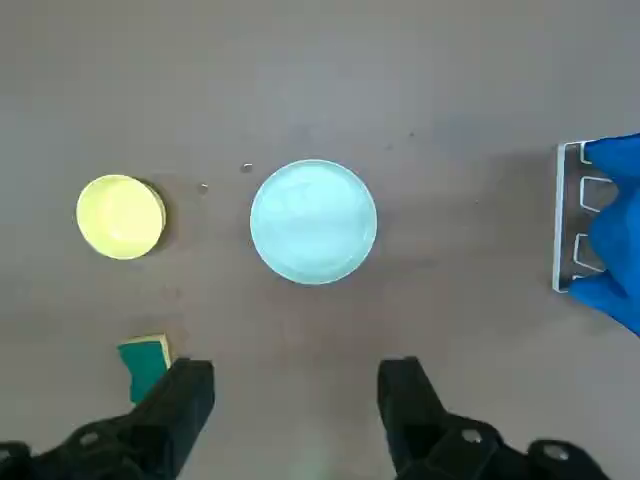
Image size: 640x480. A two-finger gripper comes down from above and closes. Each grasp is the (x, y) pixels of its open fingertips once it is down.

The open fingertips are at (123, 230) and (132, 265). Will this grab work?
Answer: Yes

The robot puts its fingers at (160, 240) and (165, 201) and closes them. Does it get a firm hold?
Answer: No

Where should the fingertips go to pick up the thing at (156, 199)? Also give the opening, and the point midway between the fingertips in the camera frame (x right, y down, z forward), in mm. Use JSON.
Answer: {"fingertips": [[138, 236], [148, 258]], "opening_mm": 36, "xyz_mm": [-268, 5, 574]}

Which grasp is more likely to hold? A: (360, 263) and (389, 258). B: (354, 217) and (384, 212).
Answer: B

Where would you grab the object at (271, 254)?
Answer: [[356, 227], [381, 230]]

